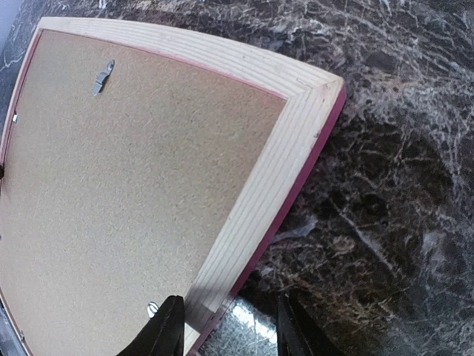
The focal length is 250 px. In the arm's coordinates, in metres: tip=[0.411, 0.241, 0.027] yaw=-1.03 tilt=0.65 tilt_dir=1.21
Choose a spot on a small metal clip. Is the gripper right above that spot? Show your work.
Small metal clip: pixel (102, 77)
Going straight down, the gripper lands at: (235, 303)
Offset right in the image ≈ -0.096 m
Offset up in the image ≈ 0.122 m
Image right, in the arm's axes = (cos(yaw), sin(yaw)) = (cos(-1.03), sin(-1.03)) = (0.515, -0.857)
Image up, in the arm's axes = (-sin(yaw), cos(yaw)) = (0.857, 0.515)
Move = offset right * image right + offset up * image up = -0.096 * (0.515, -0.857) + 0.122 * (0.857, 0.515) = (0.055, 0.145) m
Target = tip + move = (0.411, 0.241) + (0.055, 0.145) = (0.466, 0.386) m
Length of the move = sqrt(0.055^2 + 0.145^2) = 0.155 m
Lined up (within 0.02 m)? 0.155 >= 0.02, so no
